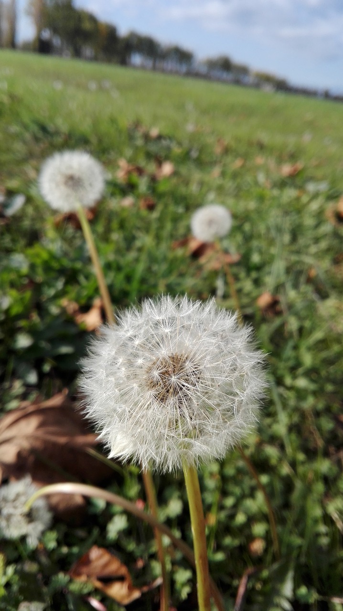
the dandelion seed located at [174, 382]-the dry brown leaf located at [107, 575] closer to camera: The dandelion seed
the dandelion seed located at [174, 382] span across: 4.5 centimeters
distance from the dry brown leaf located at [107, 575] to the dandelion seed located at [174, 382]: 8.8 centimeters
